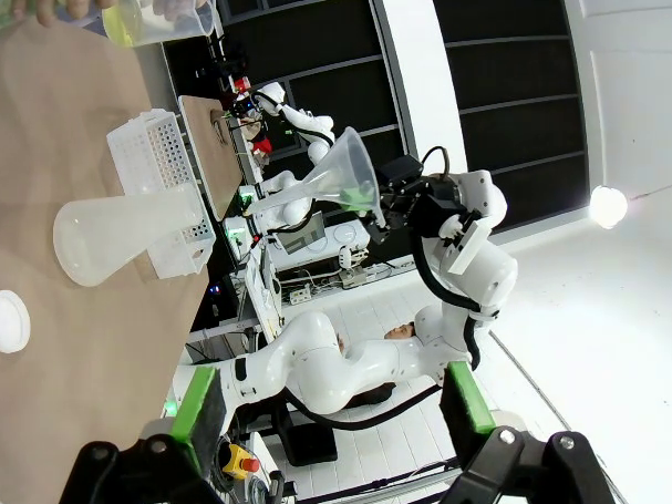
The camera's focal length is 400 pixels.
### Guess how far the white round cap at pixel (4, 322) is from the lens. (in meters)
0.255 m.

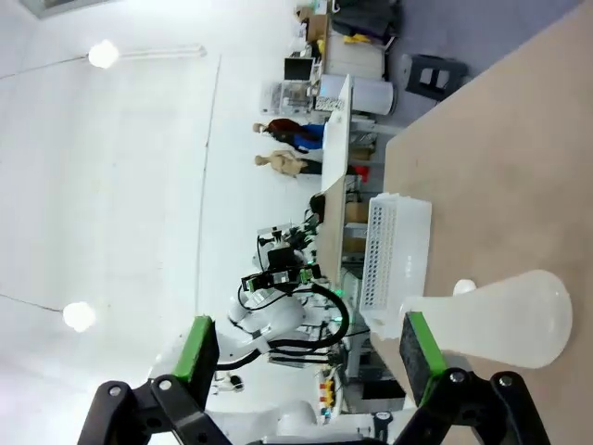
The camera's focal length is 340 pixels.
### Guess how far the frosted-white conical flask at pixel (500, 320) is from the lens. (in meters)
0.280 m.

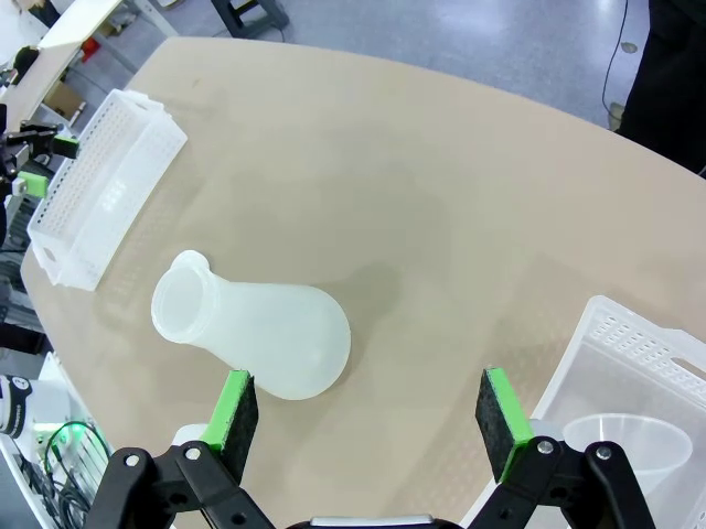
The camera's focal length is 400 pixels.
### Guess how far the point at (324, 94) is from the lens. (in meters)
0.460 m.

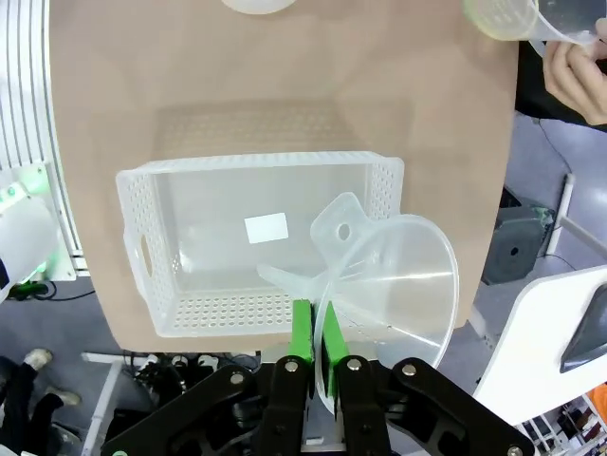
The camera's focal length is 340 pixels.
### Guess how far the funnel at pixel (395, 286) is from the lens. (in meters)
0.182 m.

